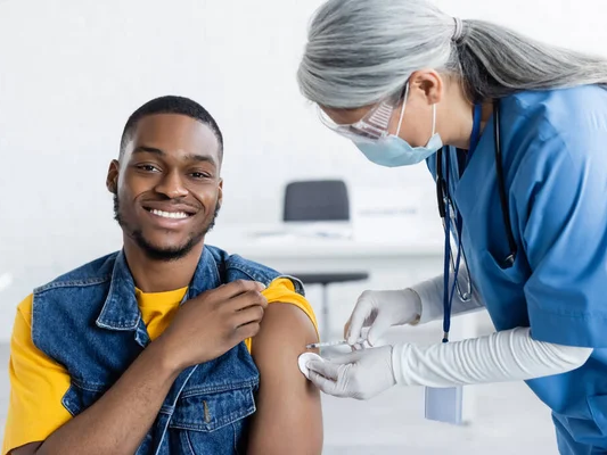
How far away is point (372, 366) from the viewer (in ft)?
3.96

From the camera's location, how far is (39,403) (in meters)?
1.17

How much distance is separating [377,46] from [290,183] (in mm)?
2362

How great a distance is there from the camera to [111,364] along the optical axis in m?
1.22

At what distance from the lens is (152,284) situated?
132 centimetres

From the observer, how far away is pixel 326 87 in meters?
1.11

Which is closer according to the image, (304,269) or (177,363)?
(177,363)

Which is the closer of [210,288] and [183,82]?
[210,288]

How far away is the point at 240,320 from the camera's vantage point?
1148mm

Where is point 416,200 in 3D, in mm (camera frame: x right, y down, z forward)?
(410, -97, 2613)

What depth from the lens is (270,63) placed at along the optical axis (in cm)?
375

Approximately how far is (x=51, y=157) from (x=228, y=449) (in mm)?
2932

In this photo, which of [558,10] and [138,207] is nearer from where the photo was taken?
[138,207]

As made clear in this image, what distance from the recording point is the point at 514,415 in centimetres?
280

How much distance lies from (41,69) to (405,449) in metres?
2.63

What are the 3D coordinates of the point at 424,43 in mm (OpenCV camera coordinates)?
(180, -274, 1070)

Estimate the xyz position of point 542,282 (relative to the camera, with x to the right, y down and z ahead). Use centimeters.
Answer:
(34, 8, 103)

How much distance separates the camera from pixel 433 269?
8.34ft

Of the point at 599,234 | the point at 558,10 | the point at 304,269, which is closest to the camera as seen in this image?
the point at 599,234

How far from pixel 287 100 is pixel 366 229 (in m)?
1.36

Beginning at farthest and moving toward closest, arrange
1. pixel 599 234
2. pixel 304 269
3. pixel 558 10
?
pixel 558 10 > pixel 304 269 > pixel 599 234

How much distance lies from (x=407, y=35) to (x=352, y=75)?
10 cm

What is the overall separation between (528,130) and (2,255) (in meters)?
3.38
